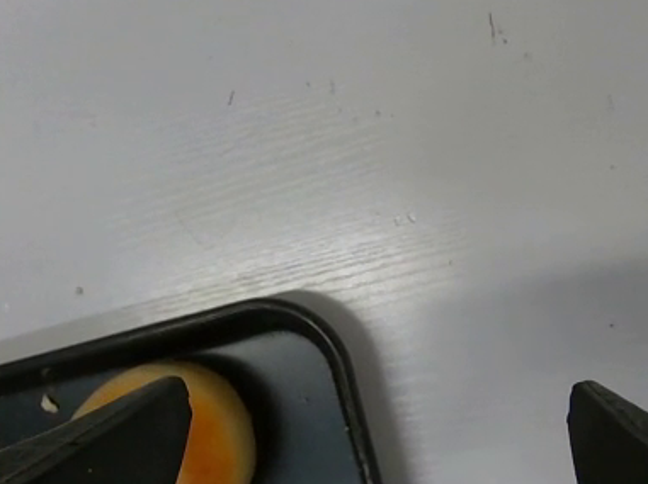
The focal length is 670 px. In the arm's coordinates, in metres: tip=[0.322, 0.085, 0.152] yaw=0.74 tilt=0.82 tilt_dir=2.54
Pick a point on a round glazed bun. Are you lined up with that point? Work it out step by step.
Round glazed bun: pixel (218, 462)
Where the gripper would land if lowered straight down: (466, 329)
Error right in the image ≈ -0.096 m
Error up in the image ≈ -0.055 m
Image right, in the arm's axes = (cos(yaw), sin(yaw)) = (cos(0.74), sin(0.74)) = (0.738, 0.674)
Image up, in the arm's axes = (-sin(yaw), cos(yaw)) = (-0.674, 0.738)
Move = error right · image right + error up · image up = -0.096 · (0.738, 0.674) + (-0.055) · (-0.674, 0.738) = (-0.034, -0.105) m
Goal = tip + move = (0.322, 0.085) + (-0.034, -0.105) = (0.288, -0.020) m
Distance to move = √((-0.034)² + (-0.105)²) = 0.110 m
Lined up (within 0.02 m)? 0.110 ≥ 0.02, so no
